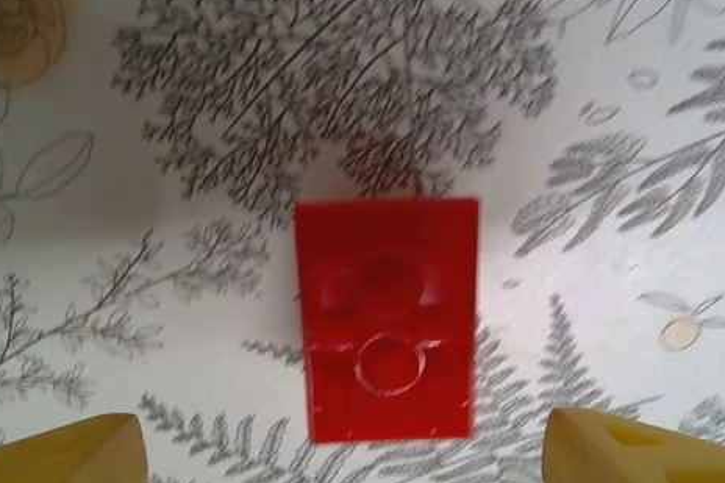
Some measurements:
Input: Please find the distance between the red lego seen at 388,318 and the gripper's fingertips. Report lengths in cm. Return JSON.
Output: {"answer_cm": 2.3}
